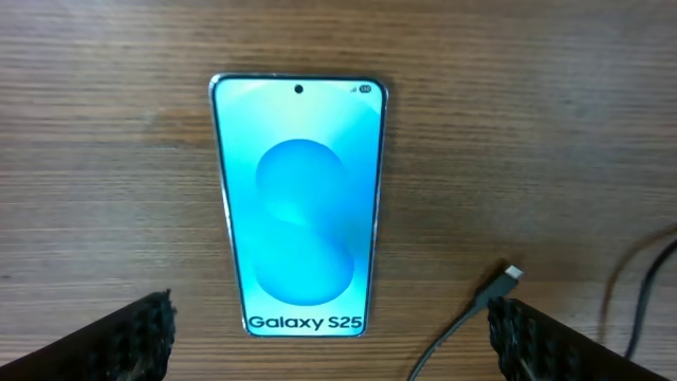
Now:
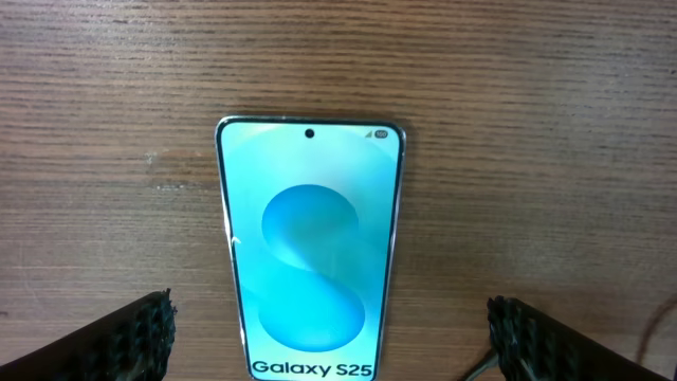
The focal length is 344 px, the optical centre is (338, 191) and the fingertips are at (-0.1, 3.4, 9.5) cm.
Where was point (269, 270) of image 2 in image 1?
[264, 226]
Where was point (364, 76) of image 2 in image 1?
[348, 35]
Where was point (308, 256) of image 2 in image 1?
[301, 212]
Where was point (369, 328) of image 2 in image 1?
[358, 281]
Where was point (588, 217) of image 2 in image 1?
[556, 169]
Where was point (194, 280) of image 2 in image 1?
[191, 239]
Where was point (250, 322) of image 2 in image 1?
[246, 278]
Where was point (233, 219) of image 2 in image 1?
[228, 175]
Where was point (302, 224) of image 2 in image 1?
[293, 180]
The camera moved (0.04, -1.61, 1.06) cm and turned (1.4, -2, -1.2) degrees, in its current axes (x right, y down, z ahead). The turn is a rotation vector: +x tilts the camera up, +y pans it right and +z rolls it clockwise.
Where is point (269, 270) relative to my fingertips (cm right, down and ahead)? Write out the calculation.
In image 1: (264, 226)
Lens distortion: small
Without the rotation = (264, 226) rotated by (-1.4, 2, 1.2) degrees = (275, 233)
Parallax in y = 233 - 270 = -37 px
Pixels from centre = 233 - 191 = 42 px
Depth = (focal length * move down - pixels from centre * move ahead) / parallax = (344 * (-1.61) - 42 * 1.06) / (-37) = (-553.84 - 44.52) / (-37) = -598.36 / (-37) = 16.2 cm
Right of the camera = (x - centre x) * depth / focal length = (269 - 338) * 16.2 / 344 = -3.2 cm
Down from the camera = (y - centre y) * depth / focal length = (270 - 191) * 16.2 / 344 = 3.7 cm
From the fingertips = (right, down, depth) - fingertips = (-3.2, 3.7, 16.2) - (-0.1, 3.4, 9.5) = (-3.1, 0.3, 6.7) cm
Between the fingers? no
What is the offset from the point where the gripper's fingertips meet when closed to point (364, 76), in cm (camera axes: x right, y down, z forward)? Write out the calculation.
In image 1: (348, 35)
Lens distortion: small
Without the rotation = (348, 35) rotated by (-1.4, 2, 1.2) degrees = (363, 45)
Parallax in y = 45 - 76 = -31 px
Pixels from centre = 45 - 191 = -146 px
Depth = (focal length * move down - pixels from centre * move ahead) / parallax = (344 * (-1.61) - (-146) * 1.06) / (-31) = (-553.84 - (-154.76)) / (-31) = -399.08 / (-31) = 12.9 cm
Right of the camera = (x - centre x) * depth / focal length = (364 - 338) * 12.9 / 344 = 1.0 cm
Down from the camera = (y - centre y) * depth / focal length = (76 - 191) * 12.9 / 344 = -4.3 cm
From the fingertips = (right, down, depth) - fingertips = (1.0, -4.3, 12.9) - (-0.1, 3.4, 9.5) = (1.1, -7.7, 3.4) cm
Between the fingers? no
